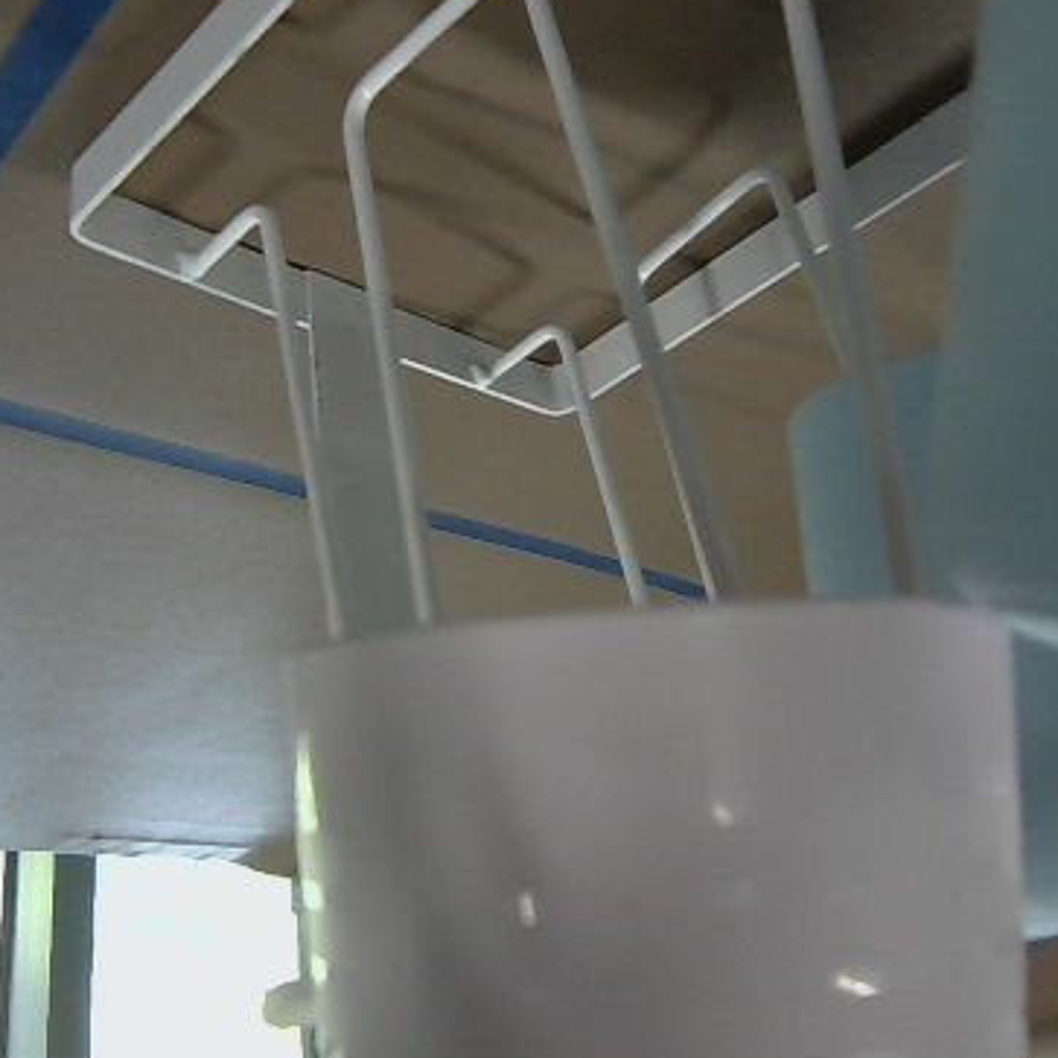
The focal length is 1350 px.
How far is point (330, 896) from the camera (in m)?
0.12
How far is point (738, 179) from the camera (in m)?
0.28
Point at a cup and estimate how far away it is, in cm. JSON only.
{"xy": [660, 881], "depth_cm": 10.0}
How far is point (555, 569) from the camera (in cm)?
45.3
